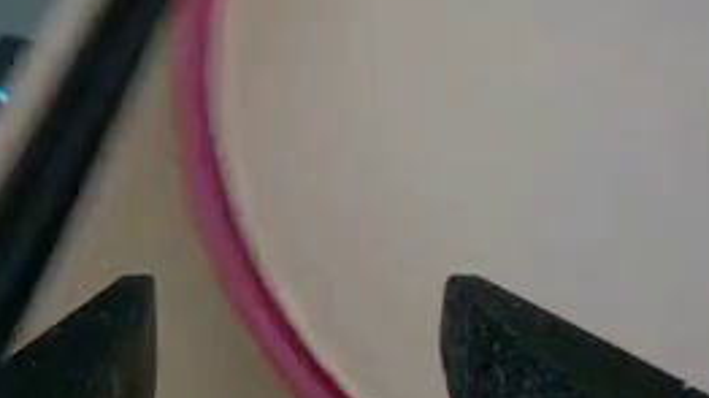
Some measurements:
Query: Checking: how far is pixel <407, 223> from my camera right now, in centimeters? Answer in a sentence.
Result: The distance between the lens and pixel <407, 223> is 19.8cm.
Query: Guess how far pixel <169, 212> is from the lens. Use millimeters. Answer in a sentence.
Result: Along the camera's viewing axis, pixel <169, 212> is 209mm out.
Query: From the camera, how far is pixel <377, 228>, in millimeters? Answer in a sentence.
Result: Relative to the camera, pixel <377, 228> sits at a depth of 195mm.
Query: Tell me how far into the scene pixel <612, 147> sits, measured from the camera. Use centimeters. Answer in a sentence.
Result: In camera coordinates, pixel <612, 147> has a depth of 20.2cm.
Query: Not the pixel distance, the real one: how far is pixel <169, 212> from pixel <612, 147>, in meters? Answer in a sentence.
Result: Between pixel <169, 212> and pixel <612, 147>, the distance is 0.103m.
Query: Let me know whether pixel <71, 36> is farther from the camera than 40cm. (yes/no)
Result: No
